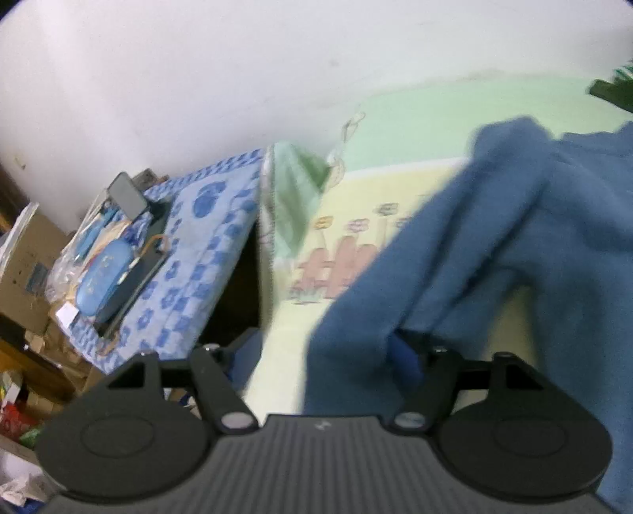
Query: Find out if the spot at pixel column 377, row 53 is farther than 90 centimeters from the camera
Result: nope
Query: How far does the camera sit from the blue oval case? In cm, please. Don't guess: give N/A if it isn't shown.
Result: 42.1 centimeters
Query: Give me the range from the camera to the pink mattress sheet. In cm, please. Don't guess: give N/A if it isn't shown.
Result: N/A
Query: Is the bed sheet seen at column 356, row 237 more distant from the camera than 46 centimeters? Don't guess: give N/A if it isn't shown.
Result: nope
